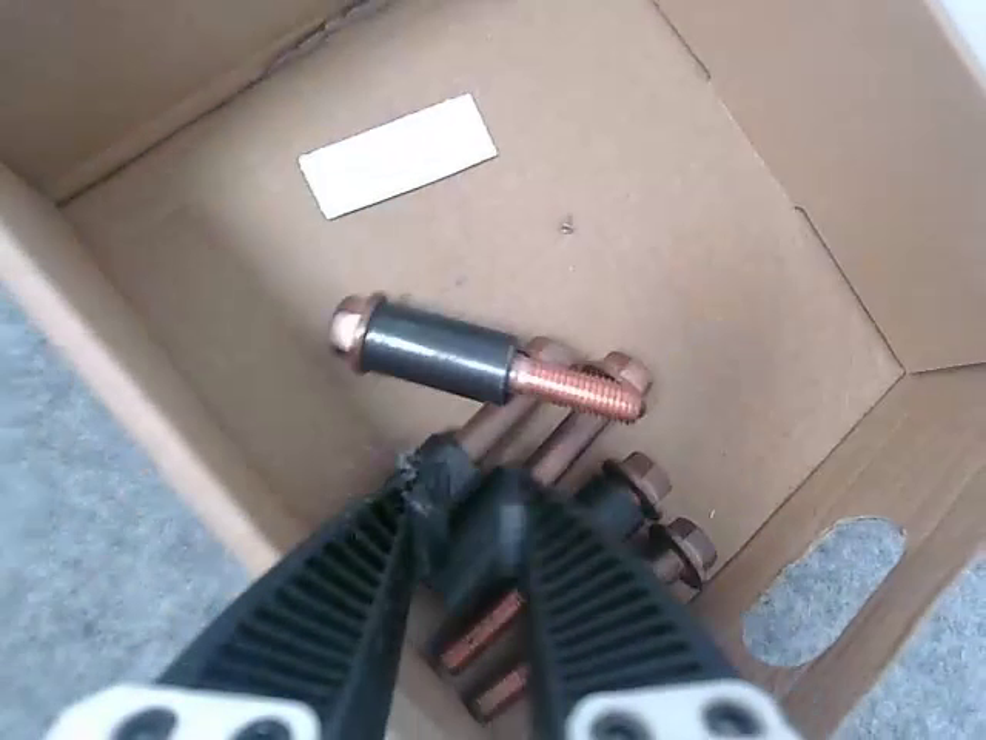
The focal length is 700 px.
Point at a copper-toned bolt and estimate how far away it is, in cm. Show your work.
Location: (686, 551)
Edges: (681, 518), (687, 584)
Apparent span = √((687 − 681)² + (584 − 518)²) = 66 px
Physical span ≈ 1.7 cm
Depth = focal length × physical span / apparent span = 700 × 1.7 / 66 = 18.0 cm
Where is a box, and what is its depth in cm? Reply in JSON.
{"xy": [758, 170], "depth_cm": 22.1}
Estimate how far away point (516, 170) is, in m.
0.194
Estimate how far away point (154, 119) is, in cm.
15.8
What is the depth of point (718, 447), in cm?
21.0
